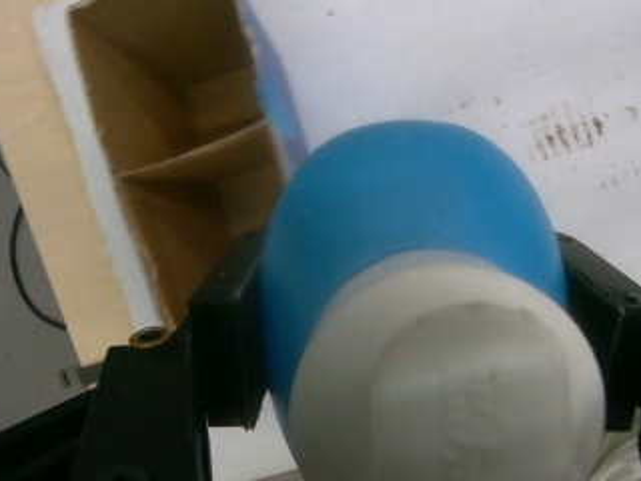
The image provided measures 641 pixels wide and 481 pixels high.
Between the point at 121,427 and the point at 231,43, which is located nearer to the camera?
the point at 121,427

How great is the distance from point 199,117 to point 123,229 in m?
0.137

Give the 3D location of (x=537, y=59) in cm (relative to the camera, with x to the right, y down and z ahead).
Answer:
(19.9, -16.6, 38.0)

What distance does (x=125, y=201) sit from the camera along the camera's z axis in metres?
0.268

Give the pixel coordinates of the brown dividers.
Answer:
(191, 167)

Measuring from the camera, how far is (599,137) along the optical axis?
14.85 inches

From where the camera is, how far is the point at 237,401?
82 millimetres

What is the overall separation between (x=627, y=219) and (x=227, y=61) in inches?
15.46

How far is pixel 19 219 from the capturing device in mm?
1216

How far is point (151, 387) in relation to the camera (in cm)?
6.6

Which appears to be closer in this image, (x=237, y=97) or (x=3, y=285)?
(x=237, y=97)

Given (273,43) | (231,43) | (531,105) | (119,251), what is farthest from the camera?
(119,251)

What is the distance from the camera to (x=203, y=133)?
1.380 ft

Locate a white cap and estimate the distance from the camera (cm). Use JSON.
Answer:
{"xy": [447, 381], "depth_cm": 5.4}

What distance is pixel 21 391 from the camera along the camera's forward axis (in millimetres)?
1259

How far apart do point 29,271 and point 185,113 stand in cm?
106.0

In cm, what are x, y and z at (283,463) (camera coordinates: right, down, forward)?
(-3.7, 22.6, 44.4)

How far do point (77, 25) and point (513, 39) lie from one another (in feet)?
1.127

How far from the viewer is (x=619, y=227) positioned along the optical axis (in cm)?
38.1
